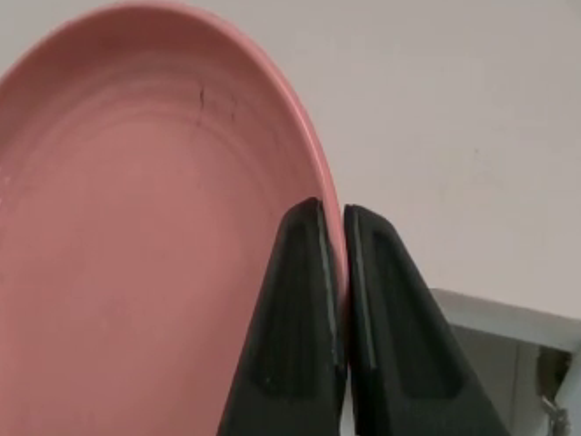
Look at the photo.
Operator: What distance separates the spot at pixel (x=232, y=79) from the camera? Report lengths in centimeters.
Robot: 15.2 cm
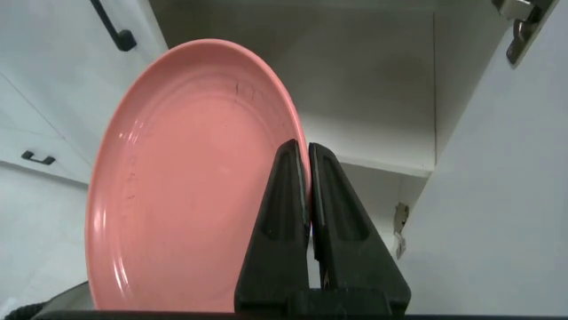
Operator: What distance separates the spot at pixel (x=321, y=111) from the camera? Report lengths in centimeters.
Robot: 54.9 cm
